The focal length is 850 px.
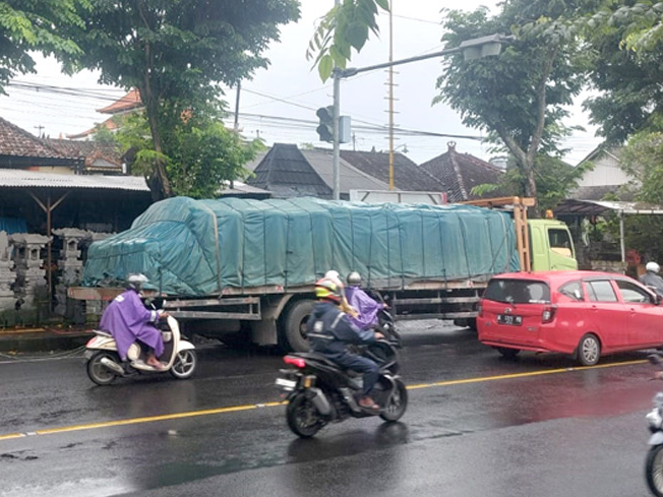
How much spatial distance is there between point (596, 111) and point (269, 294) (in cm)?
1572

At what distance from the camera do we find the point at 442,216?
55.0 feet

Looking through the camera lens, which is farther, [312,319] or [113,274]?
[113,274]

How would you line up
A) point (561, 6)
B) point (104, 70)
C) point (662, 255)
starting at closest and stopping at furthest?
point (104, 70), point (561, 6), point (662, 255)

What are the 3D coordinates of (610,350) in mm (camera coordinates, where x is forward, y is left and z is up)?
(13719, -4439, -1619)

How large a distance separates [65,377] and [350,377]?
568cm

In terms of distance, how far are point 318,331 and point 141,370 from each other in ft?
13.3

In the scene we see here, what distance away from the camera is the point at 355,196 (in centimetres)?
1927

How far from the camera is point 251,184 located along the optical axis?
1334 inches

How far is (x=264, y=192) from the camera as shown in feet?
79.4

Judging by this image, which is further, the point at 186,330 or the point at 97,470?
the point at 186,330

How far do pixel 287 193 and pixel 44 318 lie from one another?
50.4 ft

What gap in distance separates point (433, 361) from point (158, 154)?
7799 millimetres

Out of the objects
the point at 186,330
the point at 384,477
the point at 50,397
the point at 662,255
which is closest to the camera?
the point at 384,477

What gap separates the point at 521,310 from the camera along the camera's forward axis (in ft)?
44.5

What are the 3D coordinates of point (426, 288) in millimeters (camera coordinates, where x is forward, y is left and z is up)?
(16442, -1826, -763)

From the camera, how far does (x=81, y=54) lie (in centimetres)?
1594

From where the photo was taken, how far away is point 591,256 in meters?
34.3

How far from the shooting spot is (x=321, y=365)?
27.3ft

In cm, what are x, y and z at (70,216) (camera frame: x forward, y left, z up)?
(2321, 720, 87)

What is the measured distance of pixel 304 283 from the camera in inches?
587

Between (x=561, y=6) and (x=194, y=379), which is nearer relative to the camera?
(x=194, y=379)

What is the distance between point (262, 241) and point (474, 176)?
34.9 metres
